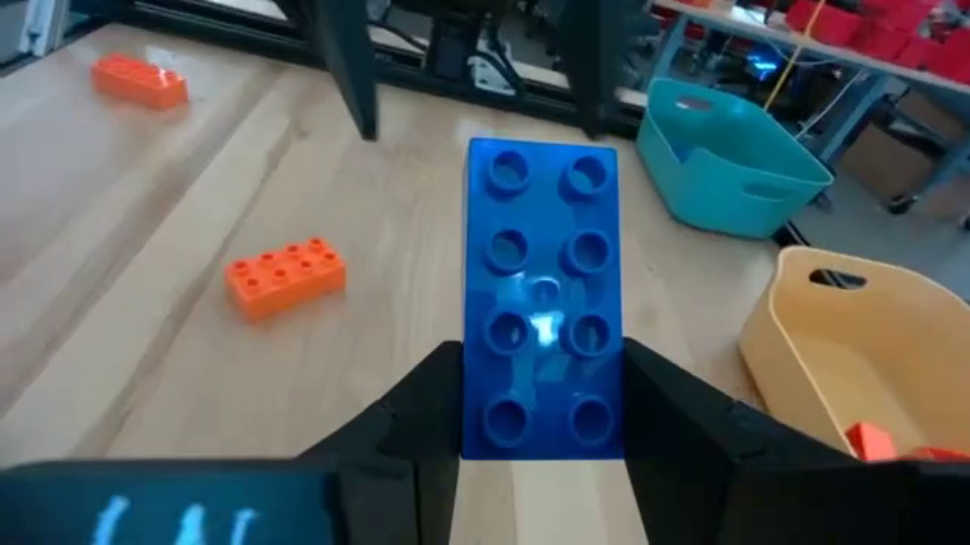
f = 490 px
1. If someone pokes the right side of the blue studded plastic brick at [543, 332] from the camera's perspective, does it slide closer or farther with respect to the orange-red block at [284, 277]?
Closer
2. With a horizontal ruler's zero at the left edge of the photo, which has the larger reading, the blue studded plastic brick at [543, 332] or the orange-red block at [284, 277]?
The blue studded plastic brick
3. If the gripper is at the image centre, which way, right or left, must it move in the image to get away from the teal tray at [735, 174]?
Left
